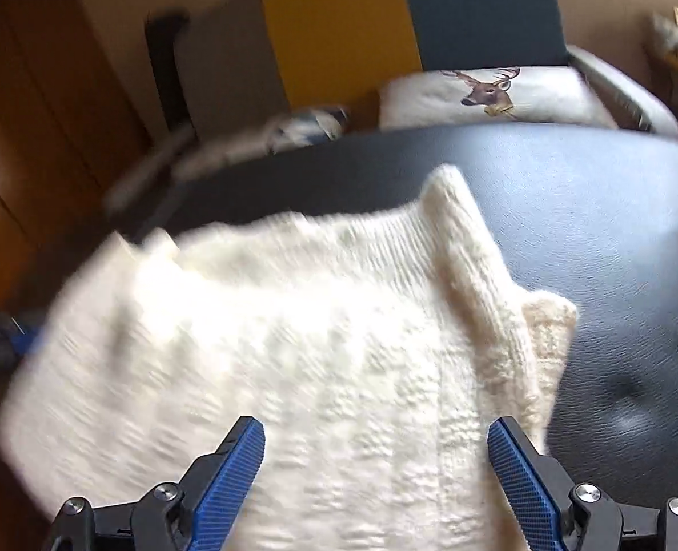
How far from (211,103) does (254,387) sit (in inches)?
43.10

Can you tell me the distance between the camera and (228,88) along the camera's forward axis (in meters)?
0.944

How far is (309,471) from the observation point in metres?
0.132

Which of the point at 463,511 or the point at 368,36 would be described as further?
the point at 368,36

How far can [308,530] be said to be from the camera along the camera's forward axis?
114 mm

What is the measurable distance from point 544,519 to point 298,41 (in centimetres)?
103.4

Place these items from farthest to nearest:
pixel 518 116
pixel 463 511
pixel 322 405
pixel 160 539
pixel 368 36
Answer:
pixel 368 36
pixel 518 116
pixel 322 405
pixel 463 511
pixel 160 539

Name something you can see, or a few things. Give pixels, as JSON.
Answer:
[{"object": "cream knit sweater", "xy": [284, 380]}]

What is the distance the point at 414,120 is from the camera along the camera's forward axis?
0.637 m

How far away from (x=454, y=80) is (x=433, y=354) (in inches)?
27.29

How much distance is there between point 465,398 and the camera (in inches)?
5.33

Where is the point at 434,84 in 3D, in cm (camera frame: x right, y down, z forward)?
(19.1, -41.5, 65.7)

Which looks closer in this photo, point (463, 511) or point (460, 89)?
point (463, 511)

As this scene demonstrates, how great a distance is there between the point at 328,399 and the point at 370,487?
0.045 meters

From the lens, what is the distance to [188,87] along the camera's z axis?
98.5 centimetres

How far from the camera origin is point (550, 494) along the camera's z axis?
0.063m

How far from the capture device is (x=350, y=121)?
0.893 metres

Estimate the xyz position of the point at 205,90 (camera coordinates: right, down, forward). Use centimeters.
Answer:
(-43.7, -60.5, 97.0)
